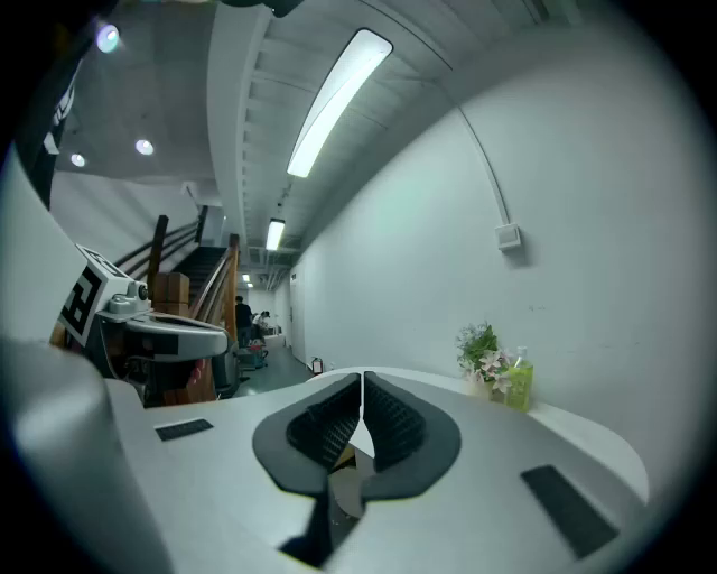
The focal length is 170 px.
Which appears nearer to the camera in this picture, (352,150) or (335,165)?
(352,150)

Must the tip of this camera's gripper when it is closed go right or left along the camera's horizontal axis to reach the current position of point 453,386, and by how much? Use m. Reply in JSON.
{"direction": "right", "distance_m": 0.371}

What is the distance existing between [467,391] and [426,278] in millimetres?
576

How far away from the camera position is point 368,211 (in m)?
1.386

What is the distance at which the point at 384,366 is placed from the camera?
115.6cm

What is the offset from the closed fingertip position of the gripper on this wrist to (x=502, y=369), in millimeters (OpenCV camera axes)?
(435, 184, 313)

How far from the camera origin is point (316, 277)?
2517 mm

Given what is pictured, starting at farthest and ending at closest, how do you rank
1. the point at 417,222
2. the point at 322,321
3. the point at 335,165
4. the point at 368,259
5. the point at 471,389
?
the point at 322,321 → the point at 335,165 → the point at 368,259 → the point at 417,222 → the point at 471,389

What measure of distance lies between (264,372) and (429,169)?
12.159ft

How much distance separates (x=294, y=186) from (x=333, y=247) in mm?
1030

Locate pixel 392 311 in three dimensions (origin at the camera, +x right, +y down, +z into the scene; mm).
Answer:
(182, 118, 1111)

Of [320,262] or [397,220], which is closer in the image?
[397,220]

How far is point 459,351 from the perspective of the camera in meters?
0.702

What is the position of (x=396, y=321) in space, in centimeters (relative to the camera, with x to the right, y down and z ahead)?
(19.9, 18.1, 108.0)

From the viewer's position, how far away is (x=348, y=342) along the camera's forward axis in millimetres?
1610

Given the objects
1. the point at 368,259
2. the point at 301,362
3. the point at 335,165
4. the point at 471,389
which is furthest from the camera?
the point at 301,362

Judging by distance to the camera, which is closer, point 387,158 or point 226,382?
point 387,158

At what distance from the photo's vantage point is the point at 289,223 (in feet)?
9.724

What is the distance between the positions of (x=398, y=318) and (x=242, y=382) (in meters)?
2.755

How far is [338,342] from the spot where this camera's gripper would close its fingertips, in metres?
1.796

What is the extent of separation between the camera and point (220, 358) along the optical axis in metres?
1.680

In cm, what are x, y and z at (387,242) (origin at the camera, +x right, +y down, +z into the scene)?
(15.5, -35.7, 117.0)

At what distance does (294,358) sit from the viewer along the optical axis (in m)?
3.815

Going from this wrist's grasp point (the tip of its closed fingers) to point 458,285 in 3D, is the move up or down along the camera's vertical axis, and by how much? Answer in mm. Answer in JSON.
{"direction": "up", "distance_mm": 90}

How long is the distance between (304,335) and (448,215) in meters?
3.101

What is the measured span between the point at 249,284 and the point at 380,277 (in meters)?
5.051

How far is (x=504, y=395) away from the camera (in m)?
0.416
